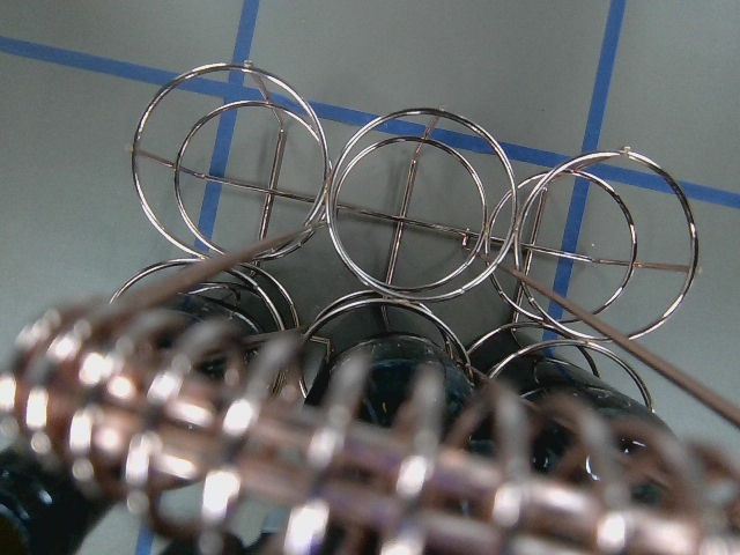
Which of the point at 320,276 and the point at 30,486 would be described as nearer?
the point at 30,486

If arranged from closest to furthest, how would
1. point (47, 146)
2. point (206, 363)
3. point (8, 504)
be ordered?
point (8, 504), point (206, 363), point (47, 146)

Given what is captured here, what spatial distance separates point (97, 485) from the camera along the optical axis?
0.381 ft

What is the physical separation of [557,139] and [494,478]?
0.29 meters

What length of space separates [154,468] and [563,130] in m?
0.32

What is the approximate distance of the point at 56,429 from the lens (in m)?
0.12

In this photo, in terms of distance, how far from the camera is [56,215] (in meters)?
0.34

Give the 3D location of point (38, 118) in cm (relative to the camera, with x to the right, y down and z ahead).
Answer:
(-21.8, -10.0, 34.3)

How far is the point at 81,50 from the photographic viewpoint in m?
0.34

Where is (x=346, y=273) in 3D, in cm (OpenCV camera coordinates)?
(-2.0, 0.0, 35.2)

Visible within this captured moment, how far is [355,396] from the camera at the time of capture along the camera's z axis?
0.613 ft

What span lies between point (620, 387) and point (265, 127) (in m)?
0.29

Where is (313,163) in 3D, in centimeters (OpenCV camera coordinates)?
(-4.1, -7.2, 34.8)

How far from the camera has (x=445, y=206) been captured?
1.156 ft

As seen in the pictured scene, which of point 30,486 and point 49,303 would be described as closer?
point 30,486

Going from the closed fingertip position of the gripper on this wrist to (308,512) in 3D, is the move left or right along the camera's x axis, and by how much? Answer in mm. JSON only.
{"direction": "left", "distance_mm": 26}

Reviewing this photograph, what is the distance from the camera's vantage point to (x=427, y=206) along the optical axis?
352 mm

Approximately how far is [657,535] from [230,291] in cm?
28.4

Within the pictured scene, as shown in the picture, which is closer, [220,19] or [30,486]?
[30,486]

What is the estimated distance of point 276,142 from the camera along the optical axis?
34.7cm

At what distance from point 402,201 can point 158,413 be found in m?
0.25

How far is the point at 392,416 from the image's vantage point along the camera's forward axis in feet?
0.59

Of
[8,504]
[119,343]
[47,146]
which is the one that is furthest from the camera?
[47,146]

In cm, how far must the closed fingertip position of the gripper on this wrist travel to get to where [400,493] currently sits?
4.3

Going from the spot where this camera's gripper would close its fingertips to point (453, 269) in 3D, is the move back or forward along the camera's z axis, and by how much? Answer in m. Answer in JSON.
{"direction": "forward", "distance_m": 0.194}

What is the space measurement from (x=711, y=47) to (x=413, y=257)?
243 mm

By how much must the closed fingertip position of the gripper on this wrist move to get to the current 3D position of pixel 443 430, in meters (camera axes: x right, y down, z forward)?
(0.011, -0.009, 0.013)
